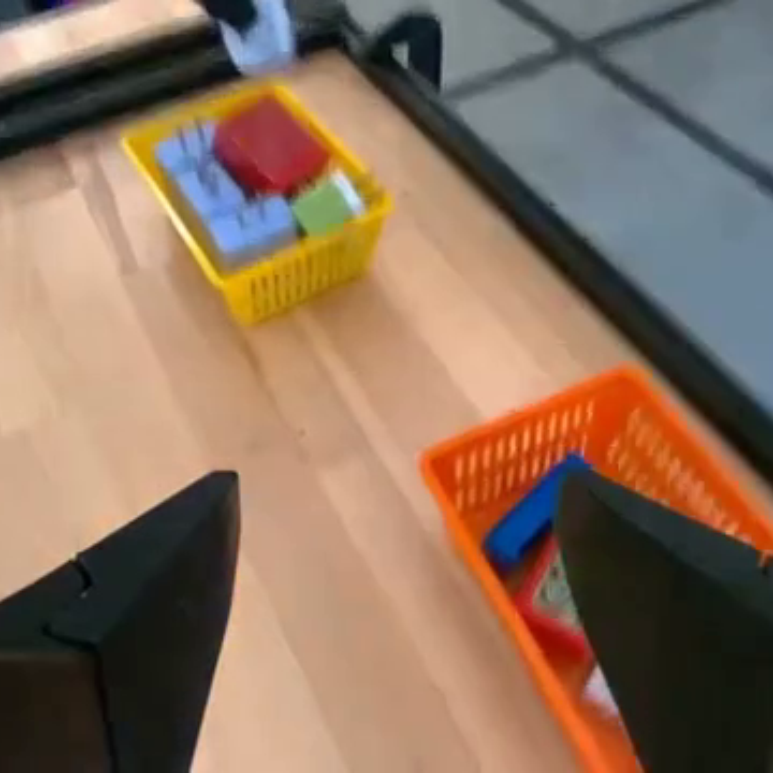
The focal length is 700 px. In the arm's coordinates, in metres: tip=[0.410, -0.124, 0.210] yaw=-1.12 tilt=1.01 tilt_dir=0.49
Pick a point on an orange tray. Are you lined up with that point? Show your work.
Orange tray: at (640, 443)
Spot straight below the gripper: (398, 750)
Gap right in the picture ≈ 0.119 m
Gap up in the picture ≈ 0.121 m
Picture right, in the arm's axes = (cos(yaw), sin(yaw)) = (cos(-1.12), sin(-1.12)) = (0.436, -0.900)
Picture up, in the arm's axes = (-sin(yaw), cos(yaw)) = (0.900, 0.436)
Move = gap right × picture right + gap up × picture up = 0.119 × (0.436, -0.900) + 0.121 × (0.900, 0.436) = (0.161, -0.054) m
New position = tip + move = (0.410, -0.124) + (0.161, -0.054) = (0.571, -0.178) m
Distance to move = √(0.161² + (-0.054)²) = 0.170 m
Lined up (within 0.02 m)? 0.170 ≥ 0.02, so no
